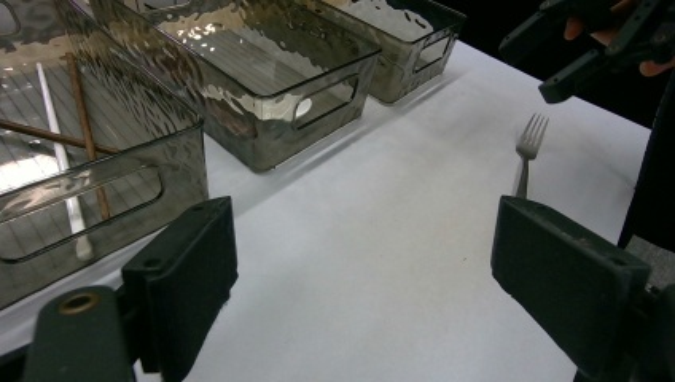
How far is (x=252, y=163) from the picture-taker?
0.288 meters

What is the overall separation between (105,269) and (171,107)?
0.113 m

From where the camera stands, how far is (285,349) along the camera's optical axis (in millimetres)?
203

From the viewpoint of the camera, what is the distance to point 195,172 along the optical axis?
23.0 cm

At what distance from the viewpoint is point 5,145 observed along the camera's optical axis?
0.263 meters

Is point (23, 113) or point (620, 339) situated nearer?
point (620, 339)

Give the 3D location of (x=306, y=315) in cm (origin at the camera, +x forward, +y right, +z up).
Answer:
(21.9, -2.0, -7.9)

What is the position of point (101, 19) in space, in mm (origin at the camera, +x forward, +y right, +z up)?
(341, -235, 171)

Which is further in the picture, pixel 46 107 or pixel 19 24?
pixel 19 24

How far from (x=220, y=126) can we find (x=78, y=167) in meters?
0.133

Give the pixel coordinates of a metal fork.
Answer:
(526, 150)

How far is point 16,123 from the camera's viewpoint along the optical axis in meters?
0.257

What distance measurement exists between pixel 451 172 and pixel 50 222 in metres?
0.325

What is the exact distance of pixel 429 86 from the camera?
45.2cm

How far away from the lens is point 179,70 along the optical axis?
0.955 feet

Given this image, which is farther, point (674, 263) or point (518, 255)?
point (674, 263)

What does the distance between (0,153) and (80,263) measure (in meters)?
0.132

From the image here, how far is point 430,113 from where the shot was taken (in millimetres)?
409
